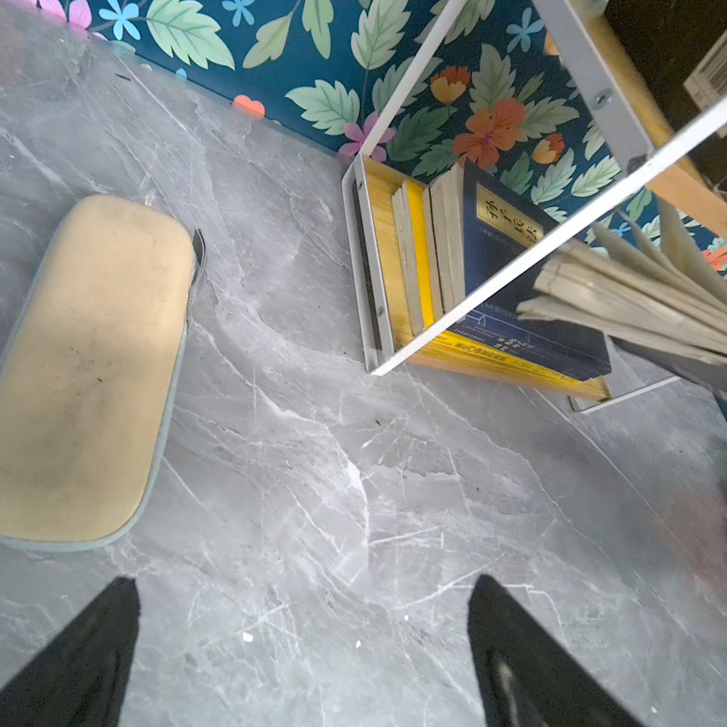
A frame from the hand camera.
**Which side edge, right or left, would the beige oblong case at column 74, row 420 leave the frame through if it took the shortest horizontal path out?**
Left.

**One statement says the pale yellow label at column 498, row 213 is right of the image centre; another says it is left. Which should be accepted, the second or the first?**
The first.

